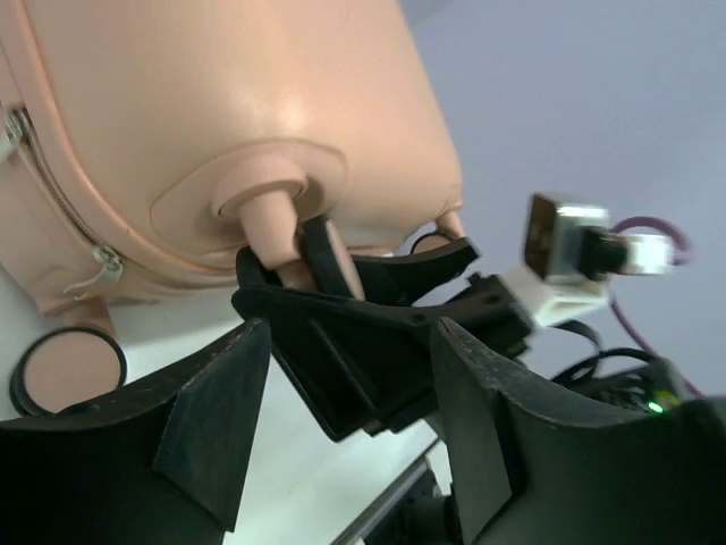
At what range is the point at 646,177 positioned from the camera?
0.669 meters

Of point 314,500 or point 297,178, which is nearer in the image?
point 297,178

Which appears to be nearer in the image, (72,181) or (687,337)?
(72,181)

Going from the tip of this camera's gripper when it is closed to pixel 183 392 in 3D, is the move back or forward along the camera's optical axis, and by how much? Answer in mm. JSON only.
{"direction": "back", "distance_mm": 61}

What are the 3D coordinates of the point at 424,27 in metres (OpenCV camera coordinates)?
(0.112, -0.474, 0.842)

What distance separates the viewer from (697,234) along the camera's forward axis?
63.7 cm

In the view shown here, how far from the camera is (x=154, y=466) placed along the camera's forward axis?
0.077 m

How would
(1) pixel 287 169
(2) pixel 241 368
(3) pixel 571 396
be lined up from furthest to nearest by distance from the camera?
(1) pixel 287 169, (2) pixel 241 368, (3) pixel 571 396

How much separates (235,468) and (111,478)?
6.6cm

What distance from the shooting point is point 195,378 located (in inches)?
3.77

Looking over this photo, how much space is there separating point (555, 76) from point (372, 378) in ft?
2.389

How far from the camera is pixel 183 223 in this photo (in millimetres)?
223

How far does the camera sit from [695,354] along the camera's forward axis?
63.9 cm

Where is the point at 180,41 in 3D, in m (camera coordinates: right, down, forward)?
(-0.080, -0.101, 0.189)

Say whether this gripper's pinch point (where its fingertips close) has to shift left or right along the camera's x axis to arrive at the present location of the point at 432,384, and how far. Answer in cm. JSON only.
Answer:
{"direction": "right", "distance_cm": 3.4}

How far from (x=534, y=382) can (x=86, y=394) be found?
0.291m

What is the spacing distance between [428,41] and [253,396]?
33.87 inches

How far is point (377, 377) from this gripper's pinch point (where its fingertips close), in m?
0.054

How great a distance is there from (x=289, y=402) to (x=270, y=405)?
0.098 feet

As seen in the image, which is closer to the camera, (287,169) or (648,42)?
(287,169)

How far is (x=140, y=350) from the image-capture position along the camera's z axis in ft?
1.084

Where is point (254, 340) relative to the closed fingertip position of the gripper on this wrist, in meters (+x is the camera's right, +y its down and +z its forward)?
(-0.030, 0.005, -0.006)

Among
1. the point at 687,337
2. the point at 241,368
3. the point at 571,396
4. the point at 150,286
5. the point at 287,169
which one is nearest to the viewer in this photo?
the point at 571,396

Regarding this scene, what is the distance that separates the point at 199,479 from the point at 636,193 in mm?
755

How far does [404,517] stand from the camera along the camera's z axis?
1.757 ft

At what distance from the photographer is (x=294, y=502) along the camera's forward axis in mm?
414

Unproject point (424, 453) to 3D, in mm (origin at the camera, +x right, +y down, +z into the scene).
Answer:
(85, 257, 639)
